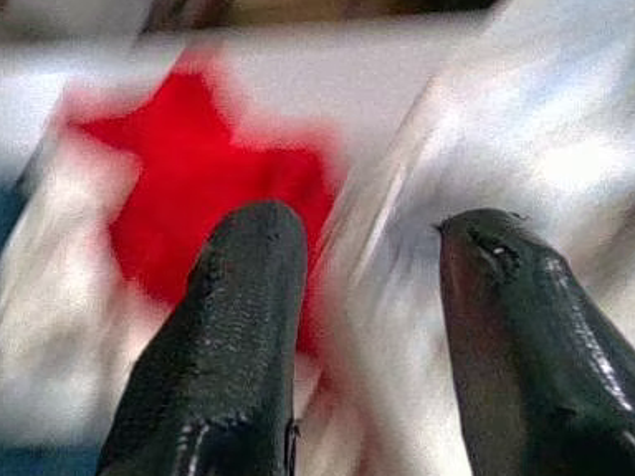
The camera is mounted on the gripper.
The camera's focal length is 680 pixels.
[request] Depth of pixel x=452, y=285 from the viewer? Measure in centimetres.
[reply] 9.5
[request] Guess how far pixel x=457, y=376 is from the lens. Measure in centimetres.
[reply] 9.1
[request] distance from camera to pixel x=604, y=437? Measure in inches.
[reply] 2.3
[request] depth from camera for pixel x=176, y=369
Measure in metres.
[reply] 0.063
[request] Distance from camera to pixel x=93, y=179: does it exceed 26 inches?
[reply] nope
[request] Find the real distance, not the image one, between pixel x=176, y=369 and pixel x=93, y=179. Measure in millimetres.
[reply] 290
